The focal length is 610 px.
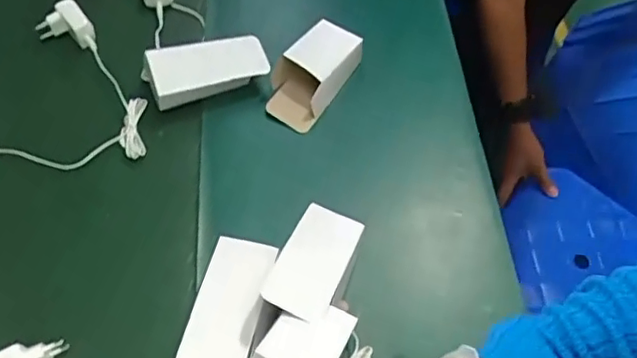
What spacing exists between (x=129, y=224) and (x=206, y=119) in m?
0.158

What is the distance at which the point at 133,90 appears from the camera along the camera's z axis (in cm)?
77.1

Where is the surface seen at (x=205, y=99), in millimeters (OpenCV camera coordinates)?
(-144, -101, 768)

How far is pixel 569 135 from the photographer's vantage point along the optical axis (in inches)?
42.83

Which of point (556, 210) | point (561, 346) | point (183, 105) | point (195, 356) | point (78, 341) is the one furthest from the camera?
point (556, 210)

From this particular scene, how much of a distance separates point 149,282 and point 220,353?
167 millimetres

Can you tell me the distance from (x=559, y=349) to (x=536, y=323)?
0.068 feet

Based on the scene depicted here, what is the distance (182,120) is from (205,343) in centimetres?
29.6

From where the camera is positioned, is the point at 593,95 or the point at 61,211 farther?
the point at 593,95

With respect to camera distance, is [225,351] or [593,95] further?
[593,95]

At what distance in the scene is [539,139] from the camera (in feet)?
3.539

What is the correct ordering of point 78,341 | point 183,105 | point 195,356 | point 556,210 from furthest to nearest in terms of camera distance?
point 556,210 → point 183,105 → point 78,341 → point 195,356

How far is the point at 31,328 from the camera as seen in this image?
669mm

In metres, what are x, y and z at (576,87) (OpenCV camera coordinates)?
(0.464, -0.165, 1.096)

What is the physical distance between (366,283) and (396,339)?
8.7 cm

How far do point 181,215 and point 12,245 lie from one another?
0.187m

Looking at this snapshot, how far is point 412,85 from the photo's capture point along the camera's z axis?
0.831 m

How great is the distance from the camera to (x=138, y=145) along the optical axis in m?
0.724

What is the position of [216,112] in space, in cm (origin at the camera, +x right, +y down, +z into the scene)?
(-12.8, -8.4, 75.8)

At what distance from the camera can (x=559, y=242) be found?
1018 mm

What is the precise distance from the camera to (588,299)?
416mm

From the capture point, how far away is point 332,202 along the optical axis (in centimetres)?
80.0

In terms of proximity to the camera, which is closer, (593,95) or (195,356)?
(195,356)
